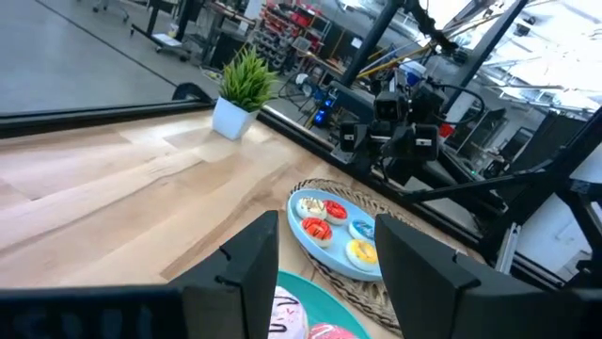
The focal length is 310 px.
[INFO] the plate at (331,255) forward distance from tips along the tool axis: 204 millimeters
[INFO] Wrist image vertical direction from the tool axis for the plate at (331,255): Down
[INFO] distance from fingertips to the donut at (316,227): 292 millimeters
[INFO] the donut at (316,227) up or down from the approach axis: Down
